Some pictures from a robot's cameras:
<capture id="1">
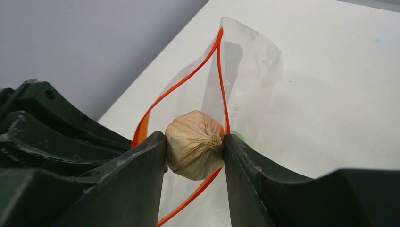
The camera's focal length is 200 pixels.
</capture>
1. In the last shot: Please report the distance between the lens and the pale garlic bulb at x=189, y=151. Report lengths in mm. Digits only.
126
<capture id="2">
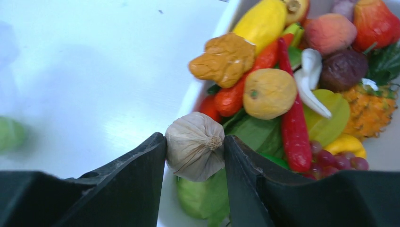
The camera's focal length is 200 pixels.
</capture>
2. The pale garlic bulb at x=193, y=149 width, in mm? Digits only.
37
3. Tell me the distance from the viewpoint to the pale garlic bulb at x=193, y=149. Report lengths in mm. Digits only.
129
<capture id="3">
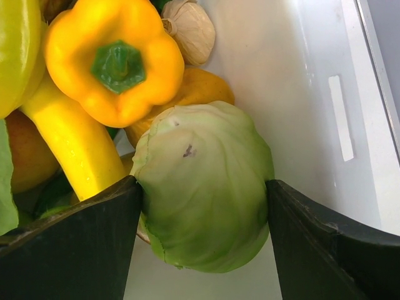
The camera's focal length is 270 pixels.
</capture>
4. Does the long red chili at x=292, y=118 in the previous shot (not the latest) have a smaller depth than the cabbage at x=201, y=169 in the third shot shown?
No.
